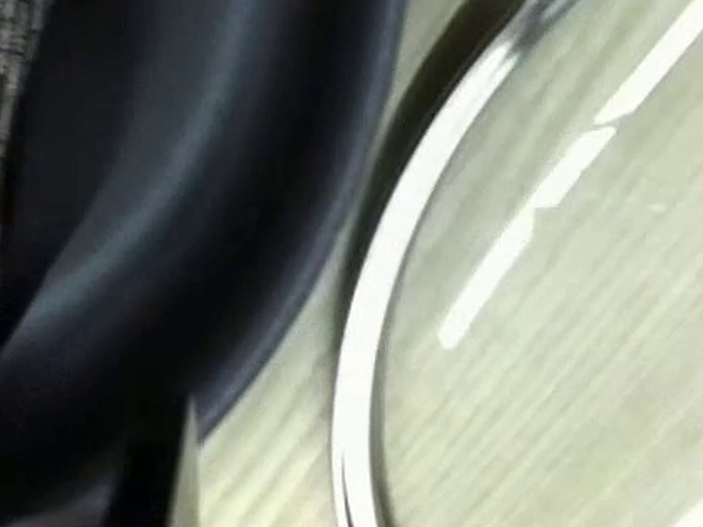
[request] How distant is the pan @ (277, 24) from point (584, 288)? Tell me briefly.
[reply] Estimated: 85 mm.
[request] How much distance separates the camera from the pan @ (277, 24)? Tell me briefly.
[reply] Roughly 225 mm.
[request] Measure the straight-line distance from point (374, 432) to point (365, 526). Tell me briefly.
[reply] ~24 mm
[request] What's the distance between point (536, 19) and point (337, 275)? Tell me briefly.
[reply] That's roughly 66 mm.
